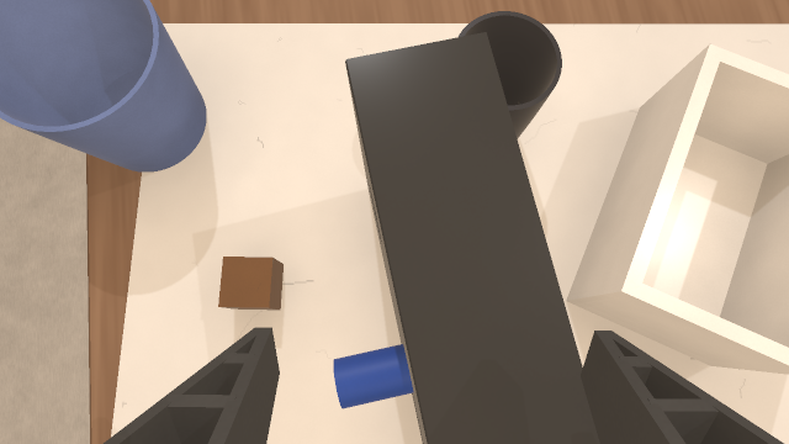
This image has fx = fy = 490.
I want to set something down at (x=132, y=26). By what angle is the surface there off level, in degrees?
84
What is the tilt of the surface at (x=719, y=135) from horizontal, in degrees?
90
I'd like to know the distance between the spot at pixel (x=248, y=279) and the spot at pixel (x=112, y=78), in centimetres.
13.9
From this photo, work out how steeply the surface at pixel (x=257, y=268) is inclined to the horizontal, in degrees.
0
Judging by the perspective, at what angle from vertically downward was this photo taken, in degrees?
12
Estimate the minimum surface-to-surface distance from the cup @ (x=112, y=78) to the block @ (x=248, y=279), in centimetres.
6.2
